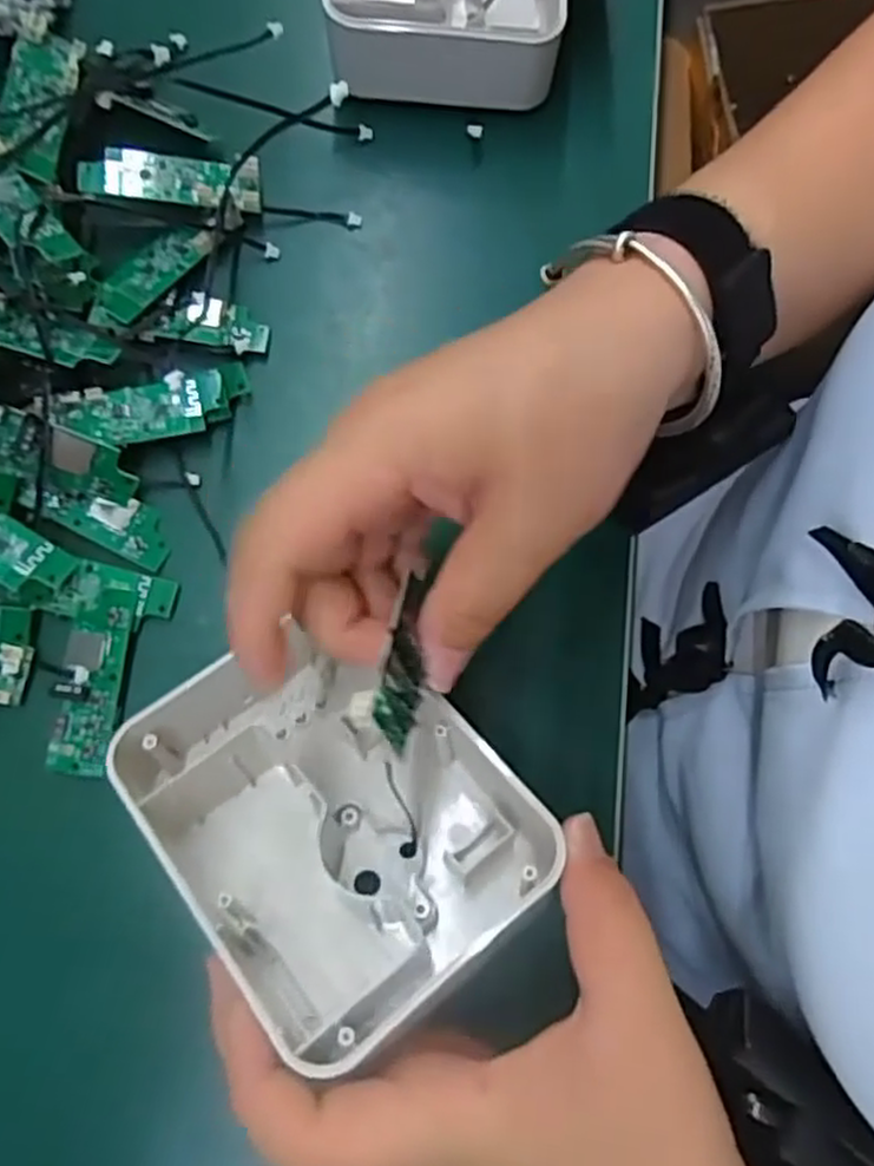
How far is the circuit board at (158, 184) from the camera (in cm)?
35.1
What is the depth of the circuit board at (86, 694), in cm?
31.6
